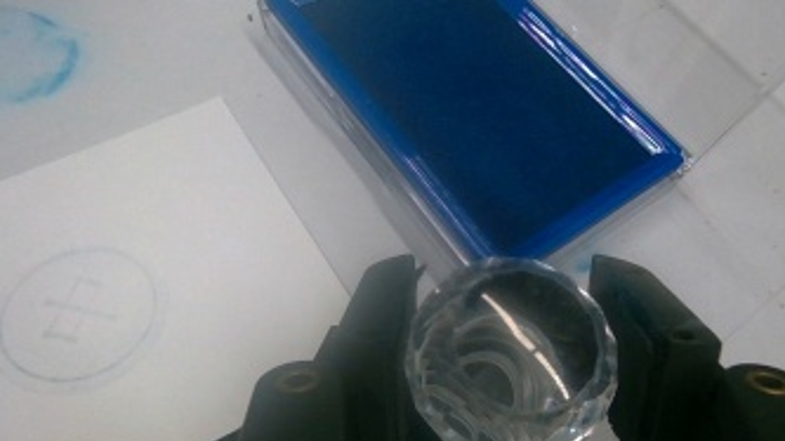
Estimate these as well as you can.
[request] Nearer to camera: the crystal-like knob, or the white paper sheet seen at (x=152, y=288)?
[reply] crystal-like knob
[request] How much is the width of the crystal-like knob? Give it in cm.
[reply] 3.5
